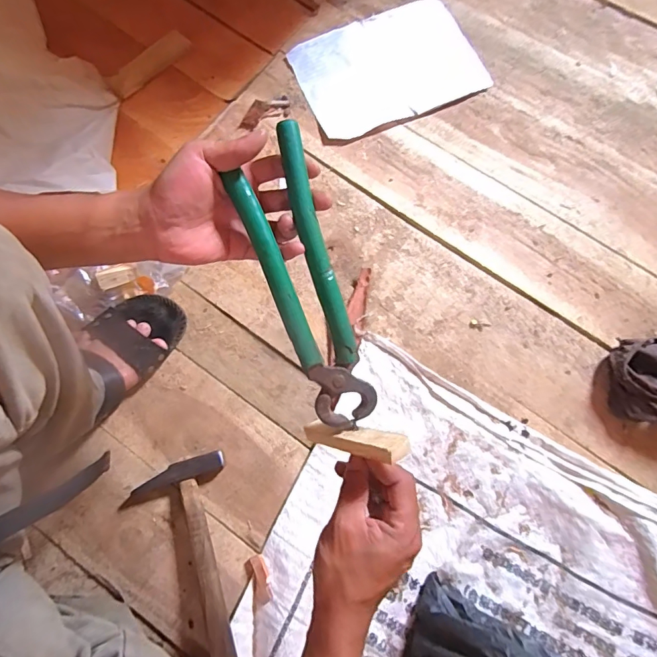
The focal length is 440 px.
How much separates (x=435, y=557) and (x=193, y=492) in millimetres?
306

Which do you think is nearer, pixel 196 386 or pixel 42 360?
pixel 42 360

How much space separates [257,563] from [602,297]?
589 millimetres

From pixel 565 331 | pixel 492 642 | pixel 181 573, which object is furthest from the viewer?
pixel 565 331

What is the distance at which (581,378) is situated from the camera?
0.633 meters

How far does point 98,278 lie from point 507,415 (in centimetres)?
57.1

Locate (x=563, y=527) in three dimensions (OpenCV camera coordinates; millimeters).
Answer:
(289, 246, 590)

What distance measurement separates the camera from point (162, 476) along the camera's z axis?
54.3 cm

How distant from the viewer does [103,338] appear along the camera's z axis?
559 mm

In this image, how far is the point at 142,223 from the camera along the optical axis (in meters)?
0.322

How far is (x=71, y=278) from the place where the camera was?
1.919 ft

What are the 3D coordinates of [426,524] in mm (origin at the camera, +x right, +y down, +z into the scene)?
(120, 245, 581)

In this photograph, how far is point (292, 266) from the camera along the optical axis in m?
0.625

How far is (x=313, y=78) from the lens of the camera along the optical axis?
69.8 cm

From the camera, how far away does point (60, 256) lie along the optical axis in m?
0.325

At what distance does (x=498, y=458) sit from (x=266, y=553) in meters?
0.317

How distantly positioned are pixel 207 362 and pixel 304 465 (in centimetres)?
18.6

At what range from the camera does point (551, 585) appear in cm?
58.3

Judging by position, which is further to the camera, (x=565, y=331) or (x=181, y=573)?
(x=565, y=331)

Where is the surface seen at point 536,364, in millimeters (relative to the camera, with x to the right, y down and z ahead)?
(282, 47, 634)

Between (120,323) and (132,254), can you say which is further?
(120,323)

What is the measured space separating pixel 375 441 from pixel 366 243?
0.374 meters

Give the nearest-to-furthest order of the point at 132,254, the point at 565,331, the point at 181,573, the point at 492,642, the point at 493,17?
the point at 132,254
the point at 492,642
the point at 181,573
the point at 565,331
the point at 493,17
